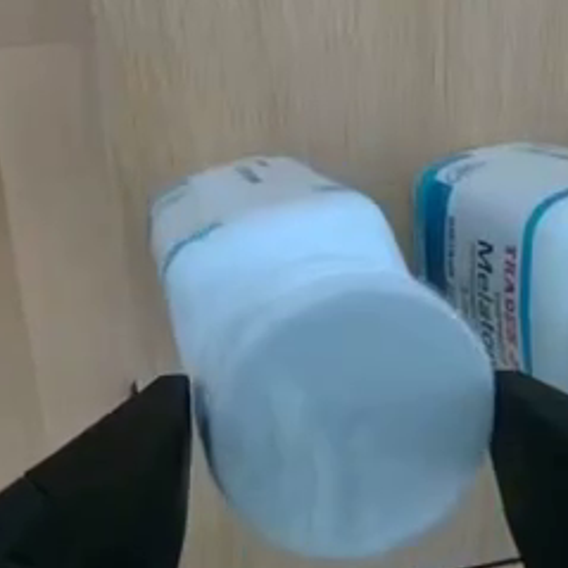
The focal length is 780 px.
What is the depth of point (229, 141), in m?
0.166
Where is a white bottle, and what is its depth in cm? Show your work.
Location: (326, 376)
Opposite edges: (192, 388), (459, 318)
Size in pixels = sqrt((459 - 192)^2 + (388 - 318)^2) = 276 px
Real size: about 3.5 cm
Distance from the camera = focal length * real size / size in pixels = 780 * 3.5 / 276 = 9.9 cm
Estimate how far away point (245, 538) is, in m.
0.196
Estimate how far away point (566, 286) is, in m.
0.123
